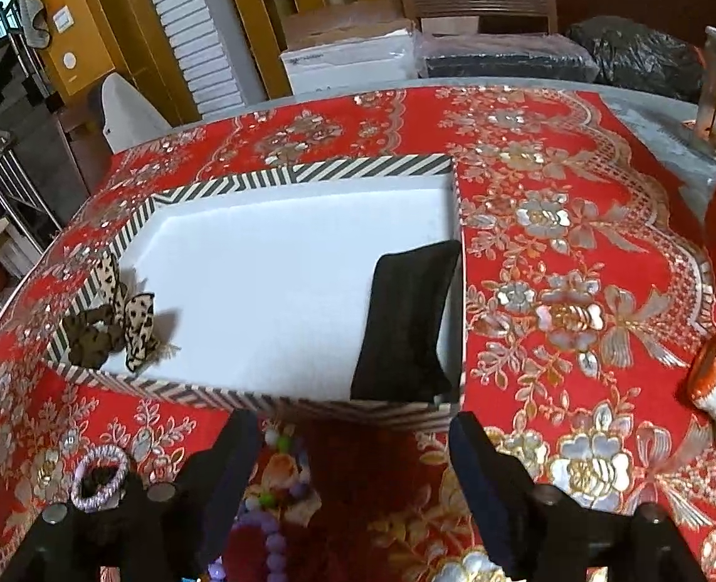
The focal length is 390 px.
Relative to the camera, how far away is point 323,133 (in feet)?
1.577

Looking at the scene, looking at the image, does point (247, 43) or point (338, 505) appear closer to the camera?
point (338, 505)

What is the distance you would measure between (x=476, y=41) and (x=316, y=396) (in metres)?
0.760

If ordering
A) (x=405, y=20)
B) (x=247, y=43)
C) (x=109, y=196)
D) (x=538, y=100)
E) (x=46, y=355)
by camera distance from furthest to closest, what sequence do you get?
(x=247, y=43)
(x=405, y=20)
(x=109, y=196)
(x=538, y=100)
(x=46, y=355)

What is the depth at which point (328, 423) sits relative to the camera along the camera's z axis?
208mm

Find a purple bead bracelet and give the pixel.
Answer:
(267, 572)

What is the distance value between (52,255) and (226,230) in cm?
36.7

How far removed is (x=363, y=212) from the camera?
1.080 feet

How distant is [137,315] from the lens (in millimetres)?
247

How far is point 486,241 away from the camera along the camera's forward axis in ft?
0.930

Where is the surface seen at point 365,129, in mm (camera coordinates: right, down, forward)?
(11, -207, 461)

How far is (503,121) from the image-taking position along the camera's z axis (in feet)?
1.382

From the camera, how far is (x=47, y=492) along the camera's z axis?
7.77 inches

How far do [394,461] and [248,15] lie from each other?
3.968ft

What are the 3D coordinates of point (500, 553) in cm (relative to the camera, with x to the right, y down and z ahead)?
(3.1, 5.6, 6.4)

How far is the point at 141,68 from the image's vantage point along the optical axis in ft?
3.213

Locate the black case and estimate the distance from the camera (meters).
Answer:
(407, 321), 0.198 meters

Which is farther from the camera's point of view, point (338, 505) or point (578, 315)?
point (578, 315)

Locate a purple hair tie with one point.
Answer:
(99,479)

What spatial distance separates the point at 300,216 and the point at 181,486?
29.7 centimetres
